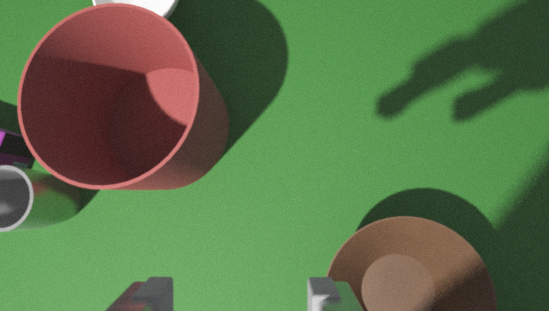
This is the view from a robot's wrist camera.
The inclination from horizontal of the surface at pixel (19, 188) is 85 deg.
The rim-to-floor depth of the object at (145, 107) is 0.116m.
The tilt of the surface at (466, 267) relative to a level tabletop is 57 deg.
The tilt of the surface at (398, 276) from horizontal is 0 deg.
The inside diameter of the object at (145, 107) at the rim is 0.126m.
